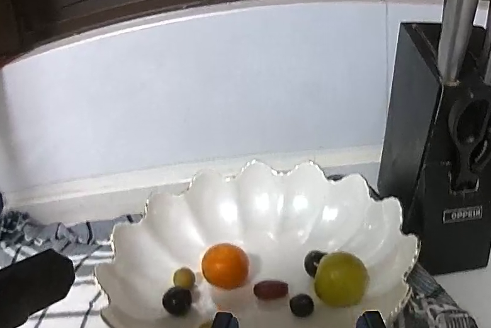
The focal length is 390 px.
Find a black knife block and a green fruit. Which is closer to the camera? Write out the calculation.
Black knife block: pixel (450, 134), depth ≈ 27.1 cm
Green fruit: pixel (342, 277), depth ≈ 31.9 cm
Compare the depths: 27.1 < 31.9
Answer: black knife block
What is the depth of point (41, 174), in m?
0.475
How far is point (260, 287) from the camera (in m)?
0.349
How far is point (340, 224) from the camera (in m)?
0.405
